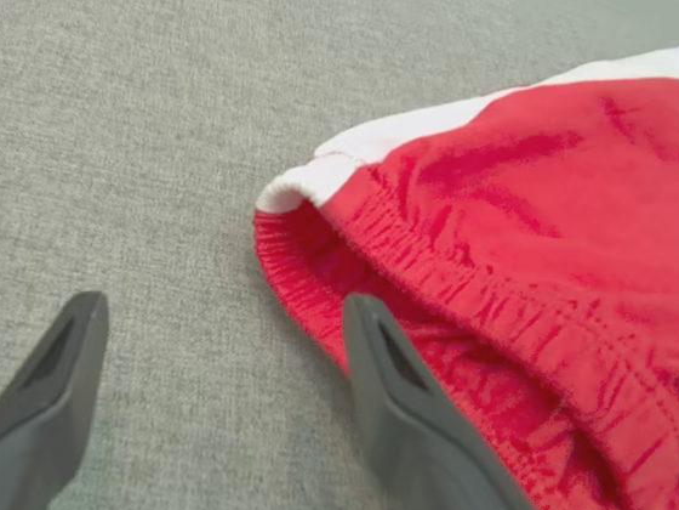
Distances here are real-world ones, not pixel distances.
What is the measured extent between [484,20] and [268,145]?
0.159 metres

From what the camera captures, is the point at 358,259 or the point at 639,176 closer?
the point at 358,259

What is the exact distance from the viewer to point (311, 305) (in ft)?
0.482

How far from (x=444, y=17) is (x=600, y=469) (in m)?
0.206

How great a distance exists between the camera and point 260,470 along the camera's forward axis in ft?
0.418

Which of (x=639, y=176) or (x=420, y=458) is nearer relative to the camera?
(x=420, y=458)

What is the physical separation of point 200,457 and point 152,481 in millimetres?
12

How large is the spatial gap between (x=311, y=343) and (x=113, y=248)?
0.182 ft

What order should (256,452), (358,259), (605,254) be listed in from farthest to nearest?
(605,254), (358,259), (256,452)

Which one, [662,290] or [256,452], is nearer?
[256,452]

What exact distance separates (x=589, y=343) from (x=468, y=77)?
141 millimetres

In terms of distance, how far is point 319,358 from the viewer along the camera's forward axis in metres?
0.149

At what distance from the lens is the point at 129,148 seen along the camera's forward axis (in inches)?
6.35

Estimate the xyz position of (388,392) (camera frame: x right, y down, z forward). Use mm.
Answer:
(6, 19, 84)

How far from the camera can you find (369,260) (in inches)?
5.62

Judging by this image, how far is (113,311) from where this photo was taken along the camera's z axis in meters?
0.133

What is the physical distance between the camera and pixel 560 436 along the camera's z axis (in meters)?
0.139

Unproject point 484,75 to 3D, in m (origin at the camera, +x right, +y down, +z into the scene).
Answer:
(0.056, -0.072, 0.257)

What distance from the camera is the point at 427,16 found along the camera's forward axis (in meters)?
0.275

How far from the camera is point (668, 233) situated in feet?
0.668

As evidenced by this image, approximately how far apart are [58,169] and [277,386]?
0.267 ft

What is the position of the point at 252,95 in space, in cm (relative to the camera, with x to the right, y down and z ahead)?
(-2.9, -5.3, 19.5)

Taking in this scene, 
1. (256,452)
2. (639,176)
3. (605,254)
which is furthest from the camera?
(639,176)
